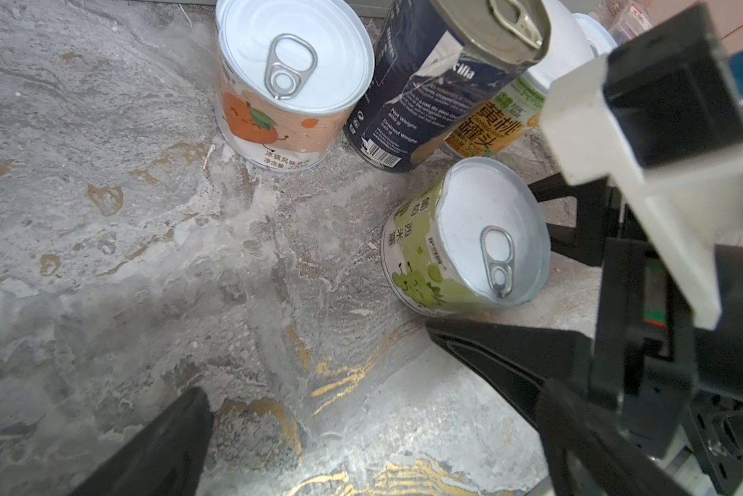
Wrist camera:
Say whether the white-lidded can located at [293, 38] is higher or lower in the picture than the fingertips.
higher

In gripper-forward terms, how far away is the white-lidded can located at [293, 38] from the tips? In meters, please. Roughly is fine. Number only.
0.11

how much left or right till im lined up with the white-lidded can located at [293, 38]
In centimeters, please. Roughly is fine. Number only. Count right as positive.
-4

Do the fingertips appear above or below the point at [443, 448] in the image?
above

